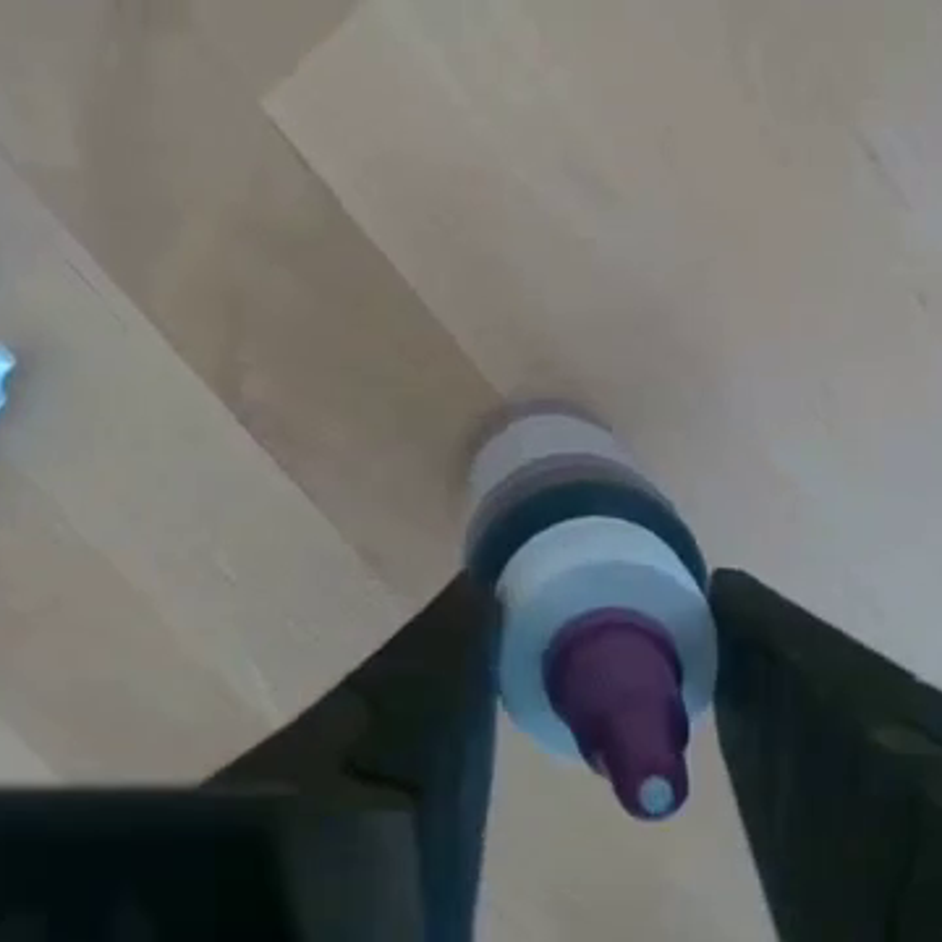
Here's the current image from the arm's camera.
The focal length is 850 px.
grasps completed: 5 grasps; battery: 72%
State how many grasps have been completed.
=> 5 grasps have been completed.
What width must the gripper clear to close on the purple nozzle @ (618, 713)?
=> About 1.2 cm.
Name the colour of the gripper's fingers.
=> The gripper's fingers are black.
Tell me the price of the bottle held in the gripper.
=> Can't tell from the photo.
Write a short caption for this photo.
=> A gripper holds a bottle with a purple tip above a pale wooden surface.
